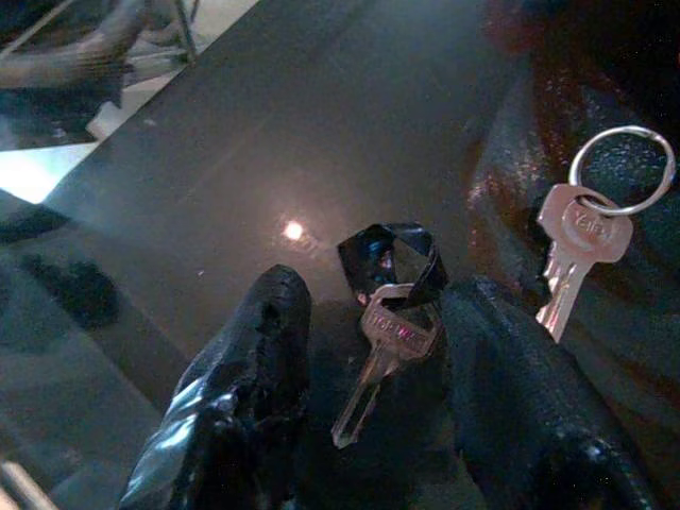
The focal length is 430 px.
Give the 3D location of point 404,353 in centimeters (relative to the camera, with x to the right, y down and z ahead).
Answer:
(1.7, 2.7, 11.4)

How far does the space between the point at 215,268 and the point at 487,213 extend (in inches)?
3.34

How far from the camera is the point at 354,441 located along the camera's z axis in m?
0.10

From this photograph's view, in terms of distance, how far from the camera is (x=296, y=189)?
0.14 meters

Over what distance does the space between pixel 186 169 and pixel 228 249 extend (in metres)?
0.03

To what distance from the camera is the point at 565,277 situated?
112 millimetres

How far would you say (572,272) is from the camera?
11.2 cm

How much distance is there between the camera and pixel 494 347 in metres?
0.07

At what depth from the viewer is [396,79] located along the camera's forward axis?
154 mm

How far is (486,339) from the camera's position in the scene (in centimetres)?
7.5

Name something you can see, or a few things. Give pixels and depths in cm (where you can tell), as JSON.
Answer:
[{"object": "black cap", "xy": [390, 261], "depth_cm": 12.4}, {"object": "silver ring", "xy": [575, 166]}, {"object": "silver key", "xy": [384, 345], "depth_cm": 11.3}]

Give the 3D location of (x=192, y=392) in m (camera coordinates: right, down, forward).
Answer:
(-0.021, 0.020, 0.063)

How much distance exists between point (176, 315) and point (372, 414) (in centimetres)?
6.0

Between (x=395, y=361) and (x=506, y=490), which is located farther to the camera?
(x=395, y=361)

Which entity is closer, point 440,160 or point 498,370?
point 498,370

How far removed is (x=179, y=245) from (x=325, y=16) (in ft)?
0.34

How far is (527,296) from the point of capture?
11.7cm
